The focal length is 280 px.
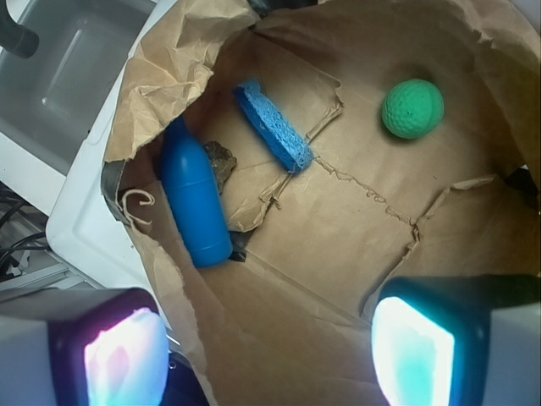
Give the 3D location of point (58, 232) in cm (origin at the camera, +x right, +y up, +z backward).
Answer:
(-18.0, -2.2, -24.2)

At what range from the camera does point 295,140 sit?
18.6cm

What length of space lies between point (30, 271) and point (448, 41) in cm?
38.3

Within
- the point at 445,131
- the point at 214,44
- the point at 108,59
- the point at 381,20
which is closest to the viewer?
the point at 214,44

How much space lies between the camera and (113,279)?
0.240 m

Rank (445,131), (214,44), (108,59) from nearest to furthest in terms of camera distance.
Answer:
(214,44) < (445,131) < (108,59)

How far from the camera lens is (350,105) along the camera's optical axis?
211mm

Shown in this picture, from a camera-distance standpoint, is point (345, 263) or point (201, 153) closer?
point (201, 153)

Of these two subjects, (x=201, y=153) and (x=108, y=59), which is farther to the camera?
(x=108, y=59)

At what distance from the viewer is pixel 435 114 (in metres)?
0.175

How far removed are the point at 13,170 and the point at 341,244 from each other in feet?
1.097

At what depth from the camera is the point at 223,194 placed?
0.222 meters

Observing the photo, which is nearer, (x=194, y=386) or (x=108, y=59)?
(x=194, y=386)

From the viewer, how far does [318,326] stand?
0.690 ft

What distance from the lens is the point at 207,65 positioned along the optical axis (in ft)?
0.425

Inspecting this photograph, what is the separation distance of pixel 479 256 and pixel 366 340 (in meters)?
0.108

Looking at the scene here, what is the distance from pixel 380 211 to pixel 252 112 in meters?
0.121

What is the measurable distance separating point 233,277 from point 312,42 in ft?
0.616

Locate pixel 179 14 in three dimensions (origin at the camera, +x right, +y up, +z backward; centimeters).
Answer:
(-3.4, 8.4, -11.6)

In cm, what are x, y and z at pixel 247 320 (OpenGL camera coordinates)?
(-0.7, -7.4, -18.1)

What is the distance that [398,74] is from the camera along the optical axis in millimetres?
196

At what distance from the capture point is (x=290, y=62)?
0.212m

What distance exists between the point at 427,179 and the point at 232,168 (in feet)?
0.493
